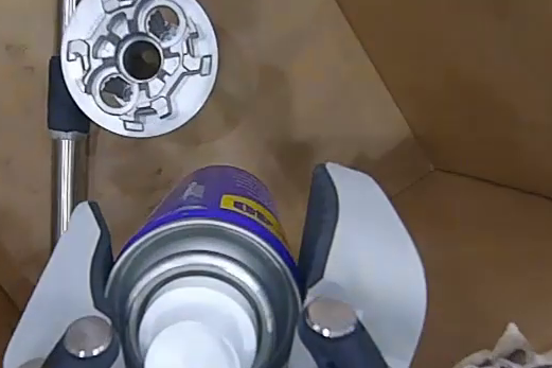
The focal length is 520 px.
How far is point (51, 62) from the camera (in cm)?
23.6
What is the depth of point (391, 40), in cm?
21.6
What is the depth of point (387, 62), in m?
0.234
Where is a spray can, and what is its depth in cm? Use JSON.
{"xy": [203, 290], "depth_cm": 9.4}
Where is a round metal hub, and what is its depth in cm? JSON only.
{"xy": [138, 53], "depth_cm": 19.1}
